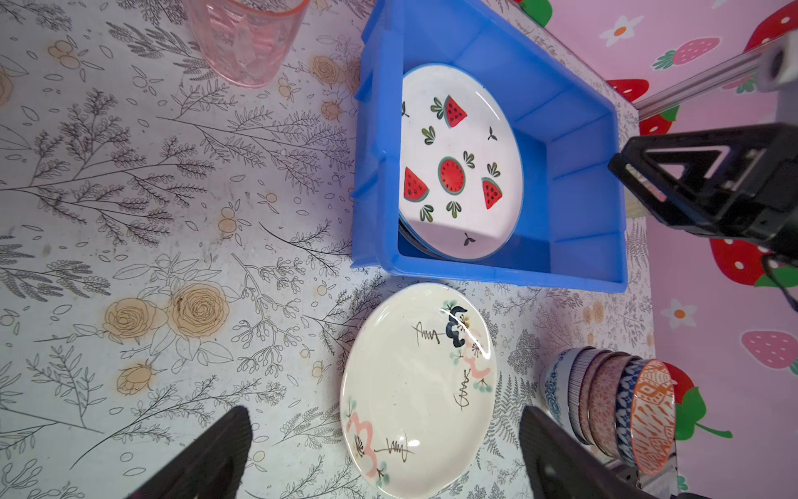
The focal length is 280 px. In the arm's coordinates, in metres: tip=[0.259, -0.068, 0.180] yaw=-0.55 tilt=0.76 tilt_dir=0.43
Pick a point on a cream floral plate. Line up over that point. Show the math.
Cream floral plate: at (419, 373)
Going straight down, the gripper lands at: (290, 351)
Gap right in the image ≈ 0.136 m
Gap up in the image ≈ -0.032 m
Image right, in the arm's axes = (cos(yaw), sin(yaw)) = (cos(-0.55), sin(-0.55)) = (0.853, -0.523)
Image up, in the arm's axes = (-sin(yaw), cos(yaw)) = (0.523, 0.853)
Move = gap right × image right + gap up × image up = 0.136 × (0.853, -0.523) + (-0.032) × (0.523, 0.853) = (0.099, -0.098) m
Target = tip + move = (0.259, -0.068) + (0.099, -0.098) = (0.358, -0.166) m
Length of the move = √(0.099² + (-0.098)²) = 0.139 m
Lined up to begin with (within 0.02 m)? 0.139 ≥ 0.02, so no
